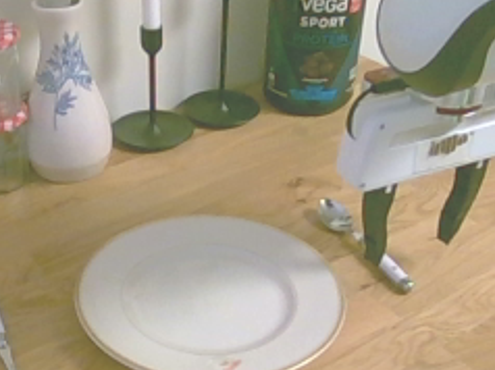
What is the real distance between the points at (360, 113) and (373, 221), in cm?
12.6
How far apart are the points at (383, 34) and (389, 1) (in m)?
0.023
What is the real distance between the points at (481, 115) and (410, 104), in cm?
8.8
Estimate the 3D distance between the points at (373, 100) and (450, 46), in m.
0.159
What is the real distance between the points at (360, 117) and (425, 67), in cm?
14.2
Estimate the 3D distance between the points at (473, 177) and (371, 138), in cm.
15.7
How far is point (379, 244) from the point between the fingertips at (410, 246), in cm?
5.8
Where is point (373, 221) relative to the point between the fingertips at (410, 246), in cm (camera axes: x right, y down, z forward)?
-5.1, -2.3, -4.6
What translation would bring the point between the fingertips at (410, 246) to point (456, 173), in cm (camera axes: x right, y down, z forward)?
3.5, -7.0, -2.9
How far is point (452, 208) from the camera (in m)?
0.812
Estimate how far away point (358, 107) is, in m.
0.689
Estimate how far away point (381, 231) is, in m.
0.776
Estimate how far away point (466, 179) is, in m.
0.785
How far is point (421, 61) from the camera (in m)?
0.555
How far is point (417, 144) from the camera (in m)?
0.721
